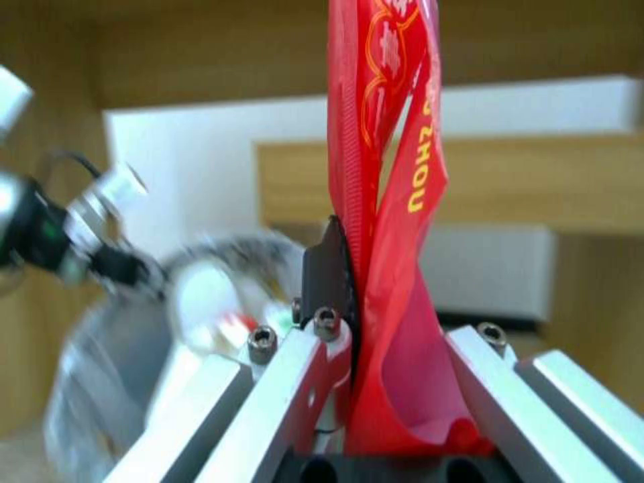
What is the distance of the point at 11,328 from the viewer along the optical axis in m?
0.768

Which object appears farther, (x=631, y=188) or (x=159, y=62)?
(x=159, y=62)

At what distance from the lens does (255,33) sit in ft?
2.501

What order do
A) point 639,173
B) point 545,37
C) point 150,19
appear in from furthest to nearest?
point 150,19 → point 545,37 → point 639,173

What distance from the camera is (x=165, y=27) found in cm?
81.3

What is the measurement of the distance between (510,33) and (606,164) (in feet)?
1.058

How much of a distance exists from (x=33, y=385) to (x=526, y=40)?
4.162 feet

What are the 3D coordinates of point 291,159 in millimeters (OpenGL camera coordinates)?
(-46, 88, -477)

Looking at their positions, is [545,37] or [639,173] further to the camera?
[545,37]

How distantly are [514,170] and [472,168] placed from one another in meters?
0.049

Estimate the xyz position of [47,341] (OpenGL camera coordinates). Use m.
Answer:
(-0.716, -0.199, -0.833)

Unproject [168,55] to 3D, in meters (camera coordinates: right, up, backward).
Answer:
(-0.398, 0.357, -0.829)

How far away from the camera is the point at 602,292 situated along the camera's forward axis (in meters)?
0.556

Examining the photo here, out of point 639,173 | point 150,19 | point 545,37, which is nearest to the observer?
point 639,173

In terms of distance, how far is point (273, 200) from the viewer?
1.622ft

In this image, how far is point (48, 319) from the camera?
83.3cm

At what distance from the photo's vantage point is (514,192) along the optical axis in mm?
412

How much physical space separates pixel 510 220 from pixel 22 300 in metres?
1.049

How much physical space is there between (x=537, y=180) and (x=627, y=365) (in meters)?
0.301

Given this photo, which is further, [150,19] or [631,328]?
[150,19]

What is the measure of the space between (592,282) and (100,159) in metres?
1.190

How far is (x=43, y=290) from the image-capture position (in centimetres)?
81.7

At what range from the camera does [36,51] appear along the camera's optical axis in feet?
2.514
